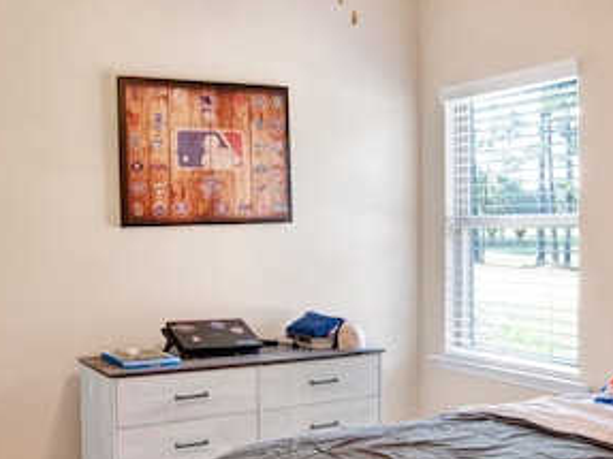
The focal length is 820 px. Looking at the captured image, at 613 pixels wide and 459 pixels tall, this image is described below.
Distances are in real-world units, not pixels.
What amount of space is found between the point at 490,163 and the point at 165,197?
5.30 ft

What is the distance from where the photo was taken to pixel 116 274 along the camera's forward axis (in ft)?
12.4

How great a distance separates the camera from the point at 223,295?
13.1 ft

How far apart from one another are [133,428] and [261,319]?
100cm

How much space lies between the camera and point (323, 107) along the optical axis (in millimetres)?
4253

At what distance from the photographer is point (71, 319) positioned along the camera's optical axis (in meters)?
3.68

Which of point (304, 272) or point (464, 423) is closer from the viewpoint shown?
point (464, 423)

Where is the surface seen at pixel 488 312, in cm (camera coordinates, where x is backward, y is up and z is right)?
(-419, -43, 94)

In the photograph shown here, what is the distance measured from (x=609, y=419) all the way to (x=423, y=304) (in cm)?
201

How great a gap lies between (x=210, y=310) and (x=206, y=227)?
0.40 metres

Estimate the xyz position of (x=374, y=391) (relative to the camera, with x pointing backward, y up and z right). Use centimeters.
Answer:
(-379, -75, 32)

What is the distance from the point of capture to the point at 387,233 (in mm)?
4437

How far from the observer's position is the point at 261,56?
4.09 metres

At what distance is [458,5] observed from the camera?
4.24 m

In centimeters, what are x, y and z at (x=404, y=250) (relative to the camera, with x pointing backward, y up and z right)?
(-449, -12, 54)

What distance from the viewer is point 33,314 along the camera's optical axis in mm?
3600

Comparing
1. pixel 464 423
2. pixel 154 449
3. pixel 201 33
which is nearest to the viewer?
pixel 464 423

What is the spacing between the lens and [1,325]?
3.54m

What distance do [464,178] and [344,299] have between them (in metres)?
0.90

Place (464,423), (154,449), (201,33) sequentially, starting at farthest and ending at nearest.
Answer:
1. (201,33)
2. (154,449)
3. (464,423)

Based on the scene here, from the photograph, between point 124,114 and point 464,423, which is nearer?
point 464,423

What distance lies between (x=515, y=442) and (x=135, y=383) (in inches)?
61.4
